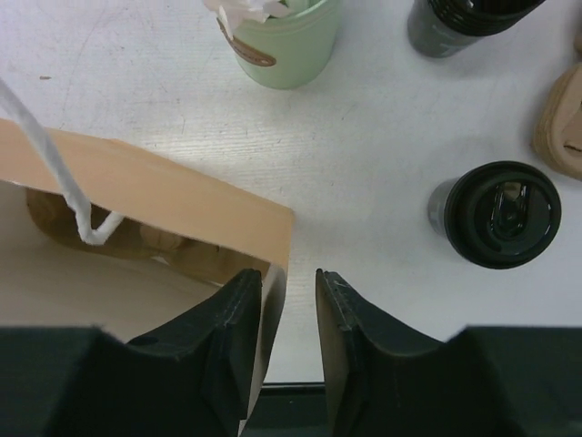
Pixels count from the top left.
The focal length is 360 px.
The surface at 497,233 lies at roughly 0.277 m from the camera.
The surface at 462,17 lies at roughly 0.262 m from the camera.
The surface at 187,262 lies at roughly 0.349 m from the camera.
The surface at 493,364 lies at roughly 0.031 m from the camera.
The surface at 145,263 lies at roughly 0.349 m from the camera.
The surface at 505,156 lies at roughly 0.376 m from the camera.
